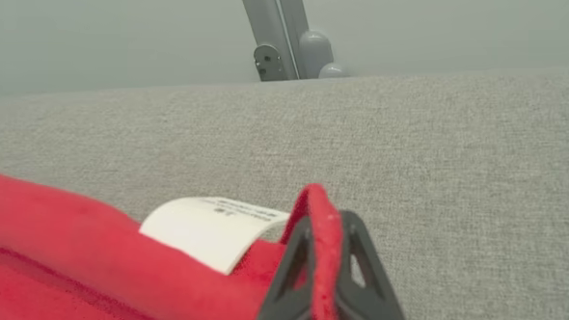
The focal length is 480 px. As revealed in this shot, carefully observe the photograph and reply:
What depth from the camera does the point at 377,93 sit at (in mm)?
279

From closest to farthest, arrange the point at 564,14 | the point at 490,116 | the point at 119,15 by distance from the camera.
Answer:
the point at 490,116, the point at 564,14, the point at 119,15

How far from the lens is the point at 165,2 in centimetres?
62.6

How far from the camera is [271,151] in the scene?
0.25 m

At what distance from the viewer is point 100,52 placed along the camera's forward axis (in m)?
0.71

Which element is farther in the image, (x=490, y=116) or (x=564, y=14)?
(x=564, y=14)

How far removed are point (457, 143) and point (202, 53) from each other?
0.50 m

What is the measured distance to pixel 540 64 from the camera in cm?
55.0

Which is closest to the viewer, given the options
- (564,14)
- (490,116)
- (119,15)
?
(490,116)

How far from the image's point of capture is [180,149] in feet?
0.88

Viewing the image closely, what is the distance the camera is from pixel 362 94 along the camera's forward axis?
0.920ft

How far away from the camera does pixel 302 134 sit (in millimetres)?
257

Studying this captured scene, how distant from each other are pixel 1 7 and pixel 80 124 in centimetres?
50.7

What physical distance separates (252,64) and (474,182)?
0.49m

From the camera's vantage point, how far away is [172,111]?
1.020 ft

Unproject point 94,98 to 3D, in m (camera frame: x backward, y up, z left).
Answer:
(-0.351, 0.043, 0.136)

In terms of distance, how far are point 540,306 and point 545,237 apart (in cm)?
3.1

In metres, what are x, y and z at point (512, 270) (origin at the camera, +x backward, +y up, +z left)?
(-0.165, -0.040, -0.083)

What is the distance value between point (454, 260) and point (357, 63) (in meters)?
0.48

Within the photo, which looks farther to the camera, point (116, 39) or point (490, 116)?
point (116, 39)

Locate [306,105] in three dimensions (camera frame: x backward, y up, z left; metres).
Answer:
(-0.281, 0.031, -0.013)

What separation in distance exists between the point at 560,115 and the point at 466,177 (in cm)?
6.9
